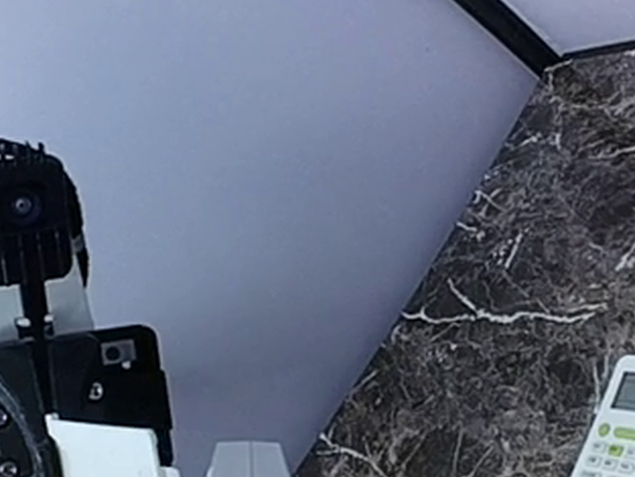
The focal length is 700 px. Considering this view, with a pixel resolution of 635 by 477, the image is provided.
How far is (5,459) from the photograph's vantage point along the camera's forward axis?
0.24 m

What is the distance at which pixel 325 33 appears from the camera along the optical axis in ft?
2.50

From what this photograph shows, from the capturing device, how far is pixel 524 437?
1.618 ft

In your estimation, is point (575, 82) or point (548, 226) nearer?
point (548, 226)

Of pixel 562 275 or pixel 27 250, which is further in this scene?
pixel 562 275

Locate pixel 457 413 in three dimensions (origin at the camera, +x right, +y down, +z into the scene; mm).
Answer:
(122, 148, 578)

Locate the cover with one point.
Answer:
[112,467]

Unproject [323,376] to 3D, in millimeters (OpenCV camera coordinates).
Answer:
(8, 158, 789)

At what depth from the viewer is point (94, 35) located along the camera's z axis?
0.68 metres

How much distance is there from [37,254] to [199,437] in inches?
21.35

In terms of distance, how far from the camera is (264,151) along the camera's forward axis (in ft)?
2.46

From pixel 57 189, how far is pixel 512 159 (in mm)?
596

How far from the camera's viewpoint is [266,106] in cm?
74.6

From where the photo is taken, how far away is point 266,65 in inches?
29.25

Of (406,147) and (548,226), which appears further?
(406,147)

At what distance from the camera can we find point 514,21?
80.5 cm

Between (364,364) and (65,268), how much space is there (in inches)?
22.96

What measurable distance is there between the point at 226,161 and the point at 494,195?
0.29m

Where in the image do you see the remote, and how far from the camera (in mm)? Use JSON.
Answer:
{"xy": [615, 463], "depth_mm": 389}
